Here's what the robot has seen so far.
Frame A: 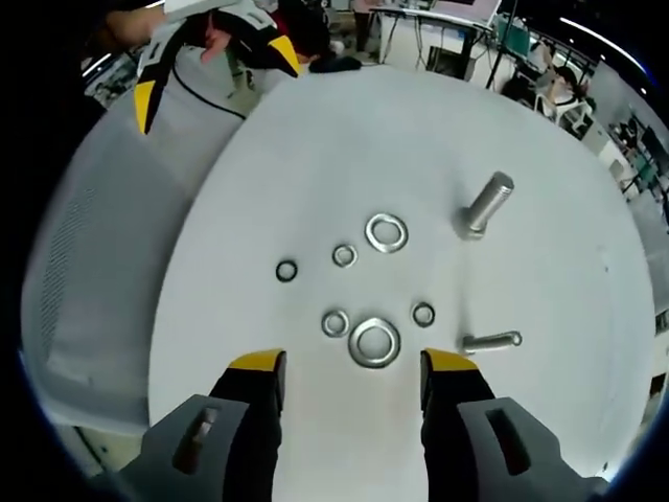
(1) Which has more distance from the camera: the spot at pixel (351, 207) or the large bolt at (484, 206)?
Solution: spot at pixel (351, 207)
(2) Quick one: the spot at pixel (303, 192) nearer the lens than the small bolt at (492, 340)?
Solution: nope
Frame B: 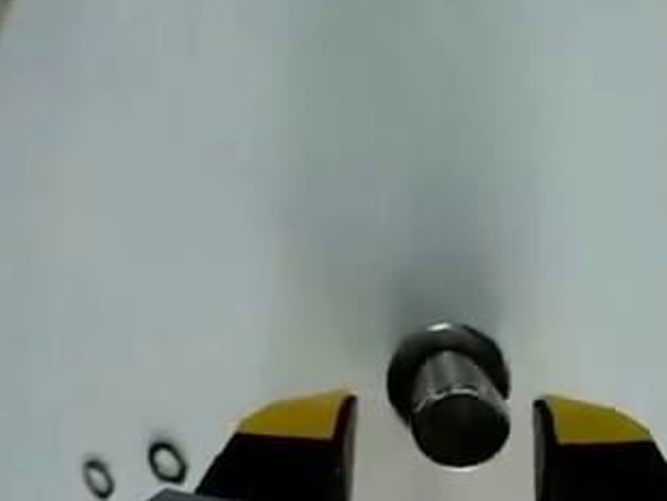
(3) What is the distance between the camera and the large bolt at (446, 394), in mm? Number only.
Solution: 79
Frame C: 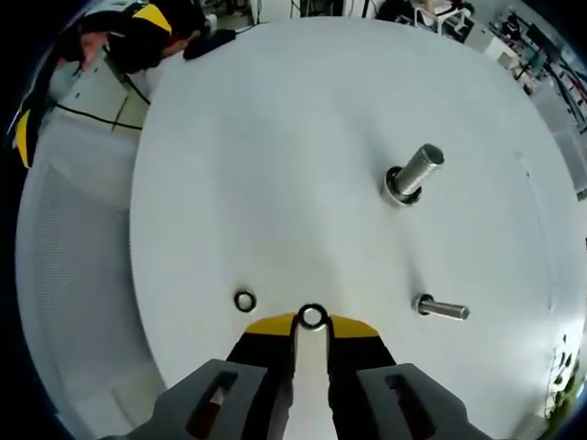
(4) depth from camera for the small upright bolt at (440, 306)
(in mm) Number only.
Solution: 106
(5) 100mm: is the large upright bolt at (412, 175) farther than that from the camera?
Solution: yep
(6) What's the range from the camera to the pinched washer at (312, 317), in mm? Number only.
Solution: 126
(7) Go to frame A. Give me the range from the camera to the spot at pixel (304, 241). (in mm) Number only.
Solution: 174
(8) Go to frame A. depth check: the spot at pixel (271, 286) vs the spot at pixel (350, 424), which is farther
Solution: spot at pixel (271, 286)
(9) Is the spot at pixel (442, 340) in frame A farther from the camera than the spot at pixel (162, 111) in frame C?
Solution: nope
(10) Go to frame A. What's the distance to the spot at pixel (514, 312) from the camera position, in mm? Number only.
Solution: 143
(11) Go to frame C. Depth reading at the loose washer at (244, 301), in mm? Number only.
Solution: 151
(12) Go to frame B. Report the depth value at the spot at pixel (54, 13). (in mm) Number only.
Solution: 208
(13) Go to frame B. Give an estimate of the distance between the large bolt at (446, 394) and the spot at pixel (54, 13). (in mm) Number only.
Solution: 280
